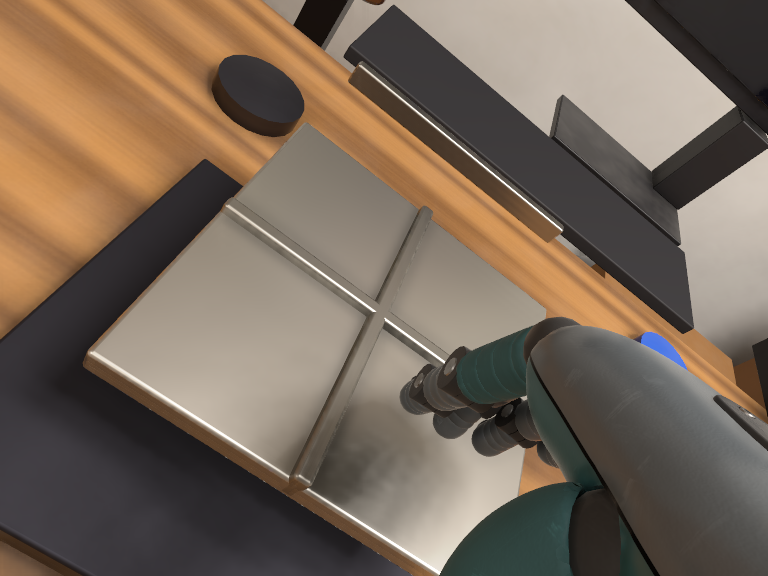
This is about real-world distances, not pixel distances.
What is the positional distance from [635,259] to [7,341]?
0.579 m

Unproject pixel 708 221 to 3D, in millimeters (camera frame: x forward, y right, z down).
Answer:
(1688, 957, -196)

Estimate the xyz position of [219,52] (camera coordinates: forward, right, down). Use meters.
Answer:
(0.444, -0.128, -0.183)

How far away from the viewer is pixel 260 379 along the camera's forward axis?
21.6 centimetres

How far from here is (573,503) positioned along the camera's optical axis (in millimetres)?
93

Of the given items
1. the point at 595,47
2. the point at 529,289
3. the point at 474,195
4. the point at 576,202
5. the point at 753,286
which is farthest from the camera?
the point at 753,286

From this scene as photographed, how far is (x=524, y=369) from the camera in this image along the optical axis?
145 millimetres

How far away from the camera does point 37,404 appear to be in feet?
0.762

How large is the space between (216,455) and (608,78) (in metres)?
1.564

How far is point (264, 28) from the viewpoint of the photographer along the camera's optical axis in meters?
0.495

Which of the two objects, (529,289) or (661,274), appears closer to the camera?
(529,289)

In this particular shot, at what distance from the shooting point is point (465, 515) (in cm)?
23.4

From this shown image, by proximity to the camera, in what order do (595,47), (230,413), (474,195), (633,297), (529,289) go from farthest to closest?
(595,47) > (633,297) > (474,195) > (529,289) > (230,413)

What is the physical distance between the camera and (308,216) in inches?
10.87

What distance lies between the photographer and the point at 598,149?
74.4 centimetres

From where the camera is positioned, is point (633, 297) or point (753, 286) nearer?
point (633, 297)

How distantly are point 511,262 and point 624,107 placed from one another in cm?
126.5

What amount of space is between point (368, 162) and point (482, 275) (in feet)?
0.618

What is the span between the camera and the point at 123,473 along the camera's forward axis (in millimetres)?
236

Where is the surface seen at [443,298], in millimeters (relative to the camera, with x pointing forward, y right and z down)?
(299, 31, 5)

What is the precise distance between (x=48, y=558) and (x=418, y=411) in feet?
0.482

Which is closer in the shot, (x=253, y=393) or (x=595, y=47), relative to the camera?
(x=253, y=393)

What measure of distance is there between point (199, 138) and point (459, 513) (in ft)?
0.949
